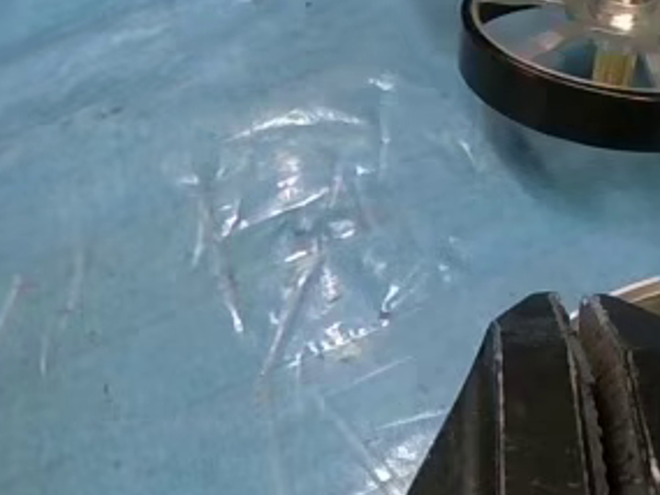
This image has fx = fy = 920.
What is the depth value of pixel (75, 473) (mm)?
214 mm
How far is pixel (390, 484) from me, looking through this camera (mm)?
187 mm
Tell me how far into the scene pixel (248, 290) sits, measured from the camera. Use mm.
237 mm
Is the camera more than 400 mm away from pixel (320, 98)?
no
Identify whichever of pixel (628, 403) and pixel (100, 294) lies farther from the camera.
pixel (100, 294)
Estimate the distance from the camera to pixel (200, 109). Use mm.
301 mm
